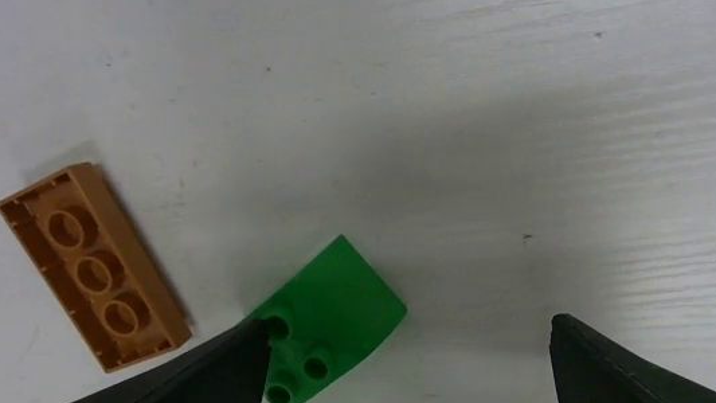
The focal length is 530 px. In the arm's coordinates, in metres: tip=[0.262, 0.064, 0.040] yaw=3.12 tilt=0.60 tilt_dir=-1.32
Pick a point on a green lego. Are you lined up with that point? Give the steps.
Green lego: at (333, 315)
Where the gripper would land, going straight down: (419, 306)
Gap right in the image ≈ -0.022 m
Gap up in the image ≈ 0.002 m
Image right, in the arm's axes = (cos(yaw), sin(yaw)) = (cos(3.12), sin(3.12)) = (-1.000, 0.022)
Image up, in the arm's axes = (-sin(yaw), cos(yaw)) = (-0.022, -1.000)
Move = gap right · image right + gap up · image up = -0.022 · (-1.000, 0.022) + 0.002 · (-0.022, -1.000) = (0.022, -0.002) m
Target = tip + move = (0.262, 0.064) + (0.022, -0.002) = (0.284, 0.062) m
Distance to move = √(0.022² + (-0.002)²) = 0.022 m
Lined up (within 0.02 m)? 0.022 ≥ 0.02, so no
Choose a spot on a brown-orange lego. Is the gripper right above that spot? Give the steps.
Brown-orange lego: at (67, 220)
Where the gripper would land, going straight down: (419, 306)
Gap right in the image ≈ -0.110 m
Gap up in the image ≈ 0.027 m
Image right, in the arm's axes = (cos(yaw), sin(yaw)) = (cos(3.12), sin(3.12)) = (-1.000, 0.022)
Image up, in the arm's axes = (-sin(yaw), cos(yaw)) = (-0.022, -1.000)
Move = gap right · image right + gap up · image up = -0.110 · (-1.000, 0.022) + 0.027 · (-0.022, -1.000) = (0.109, -0.029) m
Target = tip + move = (0.262, 0.064) + (0.109, -0.029) = (0.371, 0.035) m
Distance to move = √(0.109² + (-0.029)²) = 0.113 m
Lined up (within 0.02 m)? 0.113 ≥ 0.02, so no
